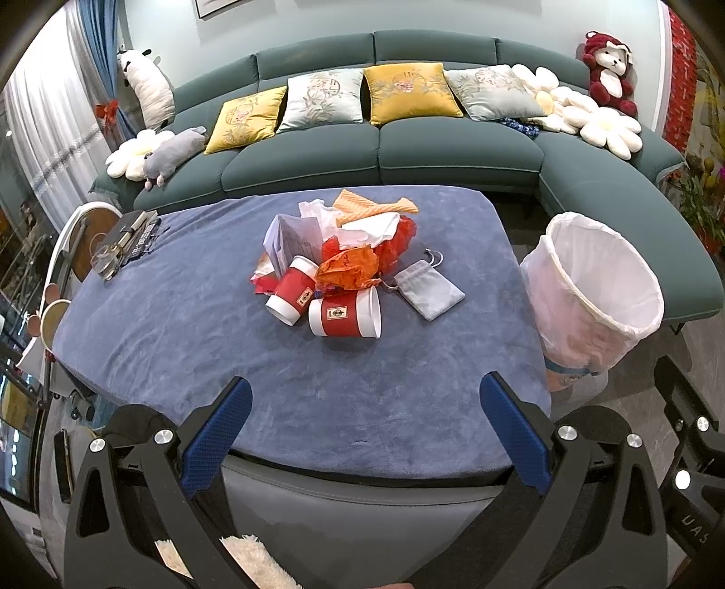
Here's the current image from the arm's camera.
Prompt: What's the z-distance of point (284, 165) from the camera, in centimeters?
Response: Approximately 103.1 cm.

Prompt: Tell which is farther away: point (246, 178) or point (343, 293).
Response: Point (246, 178).

Prompt: Tell me: point (335, 294) or point (267, 149), which is nearer the camera?
Response: Point (335, 294).

Prompt: Is the distance from the camera to point (295, 224) smaller than the distance from the camera to point (330, 271)? Answer yes or no.
Response: No.

